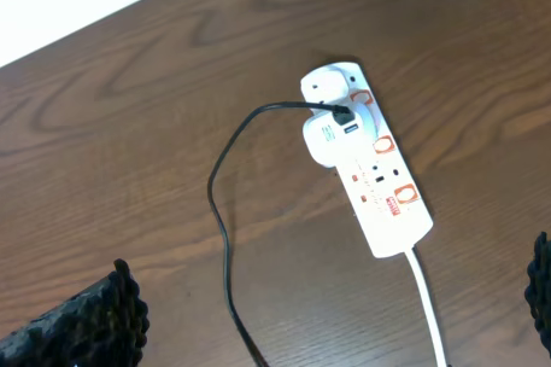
the white adapter at (351, 139) axial distance ahead of gripper: 27.0 cm
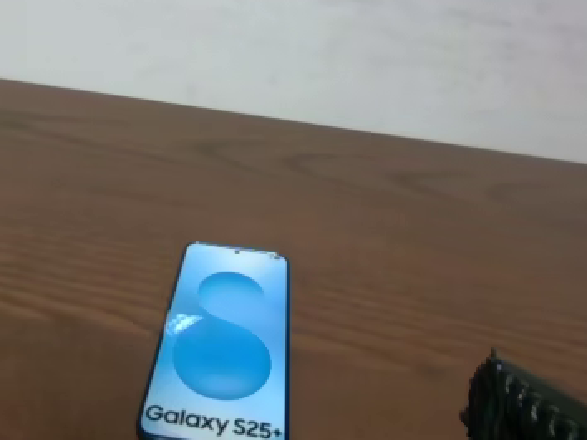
the phone at (214, 410) axial distance ahead of gripper: 12.6 cm
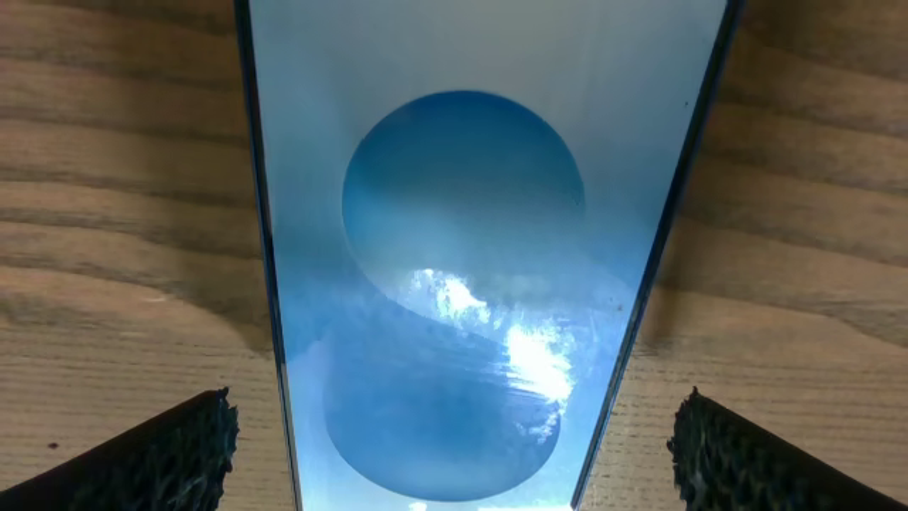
the phone at (477, 127) axial distance ahead of gripper: 1.0 cm
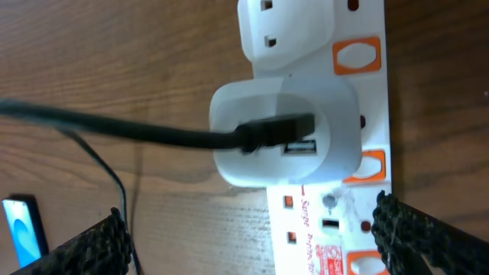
the plug at (286, 26) axial distance ahead of gripper: 6.1 cm
